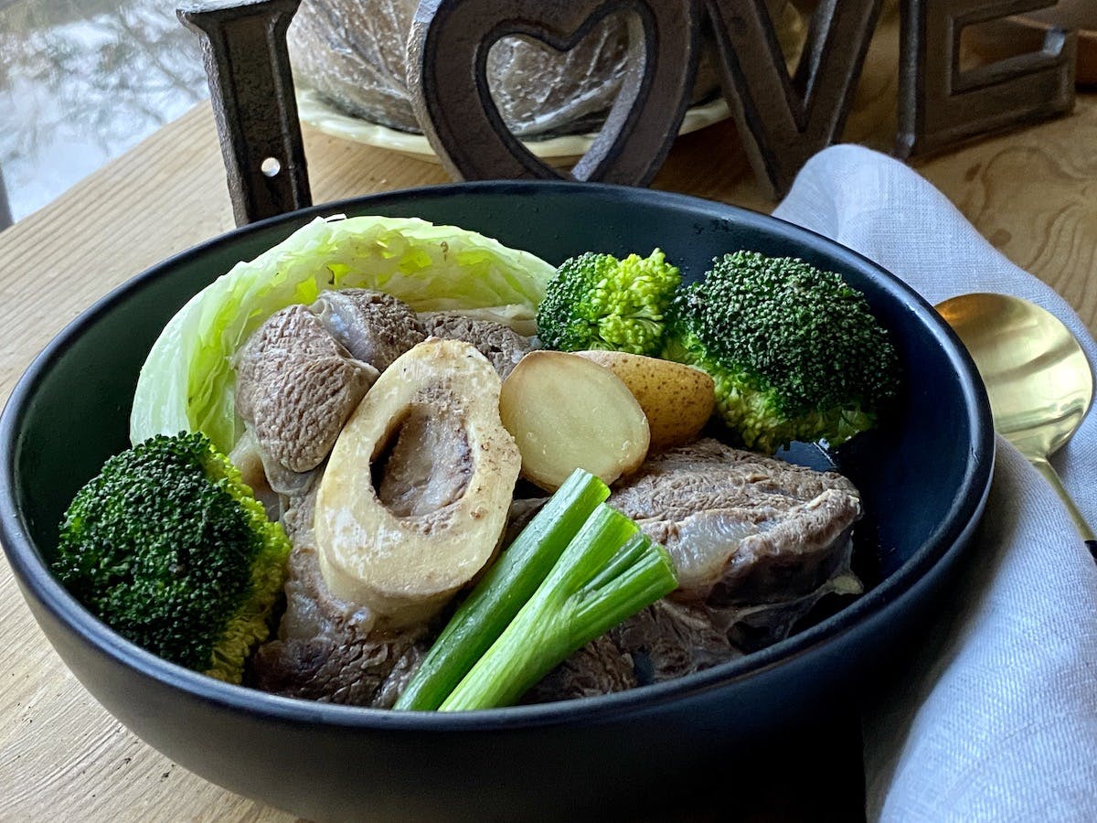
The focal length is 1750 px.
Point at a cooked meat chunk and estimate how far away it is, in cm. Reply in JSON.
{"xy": [719, 565], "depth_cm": 38.3}
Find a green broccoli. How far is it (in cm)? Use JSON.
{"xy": [175, 554], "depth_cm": 38.5}
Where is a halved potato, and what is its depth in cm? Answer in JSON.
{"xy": [571, 419], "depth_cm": 41.8}
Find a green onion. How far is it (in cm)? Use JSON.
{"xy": [503, 592], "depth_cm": 37.5}
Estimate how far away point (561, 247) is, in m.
0.525
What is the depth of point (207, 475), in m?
0.410
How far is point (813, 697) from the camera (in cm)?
35.5
